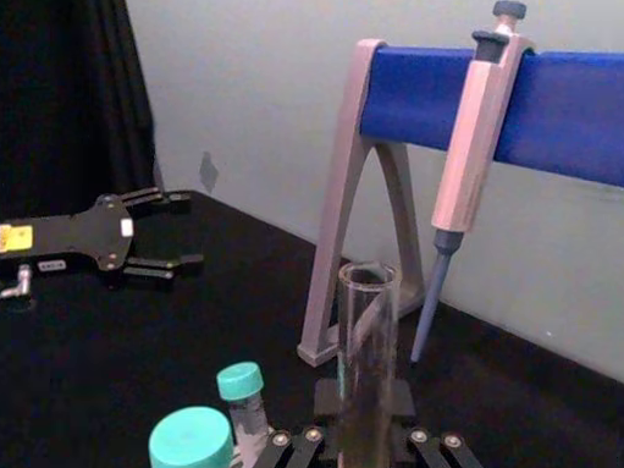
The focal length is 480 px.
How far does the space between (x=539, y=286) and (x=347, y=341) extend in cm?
36.5

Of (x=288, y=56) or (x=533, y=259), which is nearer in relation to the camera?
(x=533, y=259)

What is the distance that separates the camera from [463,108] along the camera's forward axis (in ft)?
0.912

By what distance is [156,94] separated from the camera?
0.934m

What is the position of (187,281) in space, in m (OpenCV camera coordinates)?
(-0.150, 0.058, 0.593)

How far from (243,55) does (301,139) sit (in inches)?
6.16

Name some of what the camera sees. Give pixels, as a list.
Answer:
- clear tube [368, 340]

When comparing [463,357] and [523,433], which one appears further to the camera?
[463,357]

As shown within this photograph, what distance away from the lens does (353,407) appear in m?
0.135

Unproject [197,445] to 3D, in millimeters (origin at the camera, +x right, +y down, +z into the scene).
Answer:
(-47, 88, 200)

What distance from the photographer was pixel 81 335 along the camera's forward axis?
495 millimetres

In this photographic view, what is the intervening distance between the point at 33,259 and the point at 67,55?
2.257ft

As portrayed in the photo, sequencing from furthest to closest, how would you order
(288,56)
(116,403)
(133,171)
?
(133,171) → (288,56) → (116,403)

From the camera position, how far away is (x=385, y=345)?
0.128 m

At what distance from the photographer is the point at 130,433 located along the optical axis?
14.58 inches

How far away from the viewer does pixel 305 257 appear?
63.9 cm

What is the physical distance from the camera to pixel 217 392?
40.8 centimetres

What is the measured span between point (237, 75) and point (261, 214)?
0.698ft
